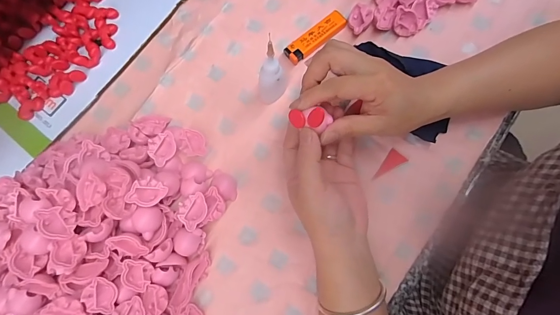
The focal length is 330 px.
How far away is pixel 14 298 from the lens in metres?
0.289

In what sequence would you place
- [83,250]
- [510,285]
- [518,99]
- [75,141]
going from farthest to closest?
1. [75,141]
2. [518,99]
3. [83,250]
4. [510,285]

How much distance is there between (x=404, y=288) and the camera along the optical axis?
33.5 cm

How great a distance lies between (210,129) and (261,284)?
0.177 metres

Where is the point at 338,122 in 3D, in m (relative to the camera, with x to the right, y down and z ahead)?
(0.050, -0.030, 0.278)

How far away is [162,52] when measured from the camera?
1.288ft

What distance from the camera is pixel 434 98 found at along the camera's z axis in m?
0.294

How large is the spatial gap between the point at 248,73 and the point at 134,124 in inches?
5.52

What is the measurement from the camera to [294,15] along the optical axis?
0.402 m

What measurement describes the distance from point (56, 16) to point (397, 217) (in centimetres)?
45.8

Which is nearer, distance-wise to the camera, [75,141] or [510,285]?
[510,285]

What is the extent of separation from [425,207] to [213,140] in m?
0.245

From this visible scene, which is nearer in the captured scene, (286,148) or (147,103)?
(286,148)

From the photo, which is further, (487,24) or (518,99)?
(487,24)

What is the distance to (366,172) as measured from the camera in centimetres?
35.8

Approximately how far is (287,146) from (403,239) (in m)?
0.160

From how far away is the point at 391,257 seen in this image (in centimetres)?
34.1

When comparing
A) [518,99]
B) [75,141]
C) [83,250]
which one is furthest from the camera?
[75,141]

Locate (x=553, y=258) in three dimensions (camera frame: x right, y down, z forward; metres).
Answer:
(0.188, 0.069, 0.223)

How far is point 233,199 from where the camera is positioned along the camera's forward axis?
0.356 meters

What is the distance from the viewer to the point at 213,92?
14.83 inches

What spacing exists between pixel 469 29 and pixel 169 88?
36.0cm

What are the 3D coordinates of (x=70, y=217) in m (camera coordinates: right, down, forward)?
(-0.190, 0.055, 0.295)
